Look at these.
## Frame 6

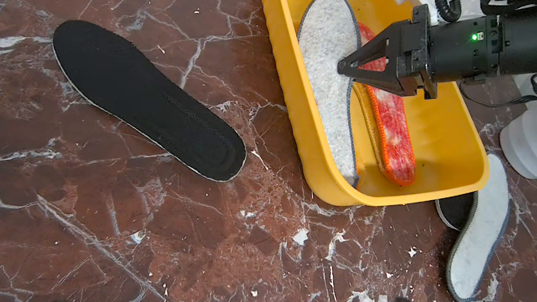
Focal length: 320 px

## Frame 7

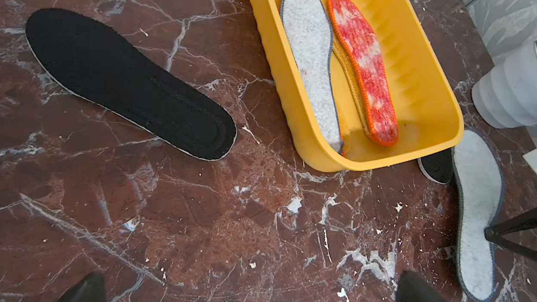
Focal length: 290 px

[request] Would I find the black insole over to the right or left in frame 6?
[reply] left
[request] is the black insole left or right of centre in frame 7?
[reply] left
